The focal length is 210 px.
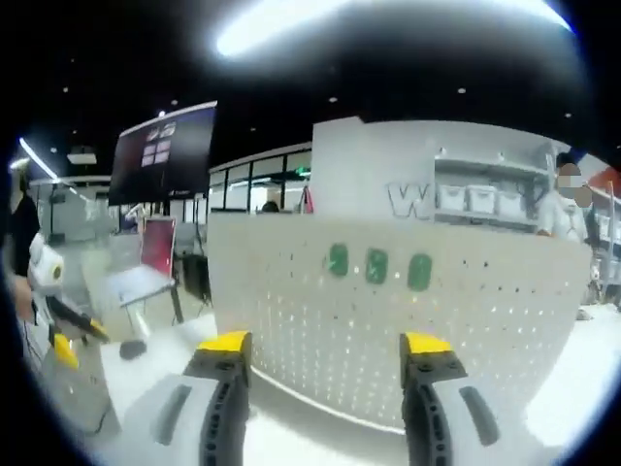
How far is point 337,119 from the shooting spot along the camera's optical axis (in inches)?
108.50

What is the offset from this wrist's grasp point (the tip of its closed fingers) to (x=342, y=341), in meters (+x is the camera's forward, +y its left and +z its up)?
(0.142, -0.017, -0.093)

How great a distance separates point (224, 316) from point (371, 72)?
238.8 cm

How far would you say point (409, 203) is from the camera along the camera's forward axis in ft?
8.19

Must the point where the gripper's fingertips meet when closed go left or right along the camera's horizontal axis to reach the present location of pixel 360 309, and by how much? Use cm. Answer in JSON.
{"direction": "right", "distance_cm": 3.8}

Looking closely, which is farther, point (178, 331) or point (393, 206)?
point (393, 206)

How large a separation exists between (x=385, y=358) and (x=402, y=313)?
76 millimetres

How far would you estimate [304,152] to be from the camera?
12.798ft

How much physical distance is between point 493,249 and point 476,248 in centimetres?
2.2

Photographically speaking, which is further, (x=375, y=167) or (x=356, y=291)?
(x=375, y=167)

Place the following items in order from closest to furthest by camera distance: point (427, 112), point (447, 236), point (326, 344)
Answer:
1. point (447, 236)
2. point (326, 344)
3. point (427, 112)

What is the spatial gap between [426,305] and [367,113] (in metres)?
2.93

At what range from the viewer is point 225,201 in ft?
17.19

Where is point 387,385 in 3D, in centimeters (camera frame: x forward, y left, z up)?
(23.8, -9.7, -22.0)

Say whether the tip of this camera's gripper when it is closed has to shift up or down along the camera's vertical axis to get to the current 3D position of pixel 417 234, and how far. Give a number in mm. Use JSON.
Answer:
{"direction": "up", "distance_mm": 60}

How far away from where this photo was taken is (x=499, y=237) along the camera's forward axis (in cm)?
16.2

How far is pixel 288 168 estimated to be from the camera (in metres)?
4.10

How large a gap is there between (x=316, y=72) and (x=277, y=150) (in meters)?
2.64

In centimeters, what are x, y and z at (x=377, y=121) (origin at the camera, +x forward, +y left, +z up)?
(258.6, -80.7, 170.9)

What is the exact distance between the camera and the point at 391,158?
2.56 m

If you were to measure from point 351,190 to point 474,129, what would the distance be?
204.0 centimetres

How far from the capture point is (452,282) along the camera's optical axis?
0.19m

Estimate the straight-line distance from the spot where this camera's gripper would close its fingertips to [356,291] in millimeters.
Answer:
130

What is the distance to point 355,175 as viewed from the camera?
2.75 metres

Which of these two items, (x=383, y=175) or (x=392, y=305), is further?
(x=383, y=175)

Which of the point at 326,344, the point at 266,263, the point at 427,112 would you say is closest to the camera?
the point at 326,344

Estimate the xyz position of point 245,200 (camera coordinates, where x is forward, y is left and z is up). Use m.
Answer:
(4.838, 1.918, 0.955)
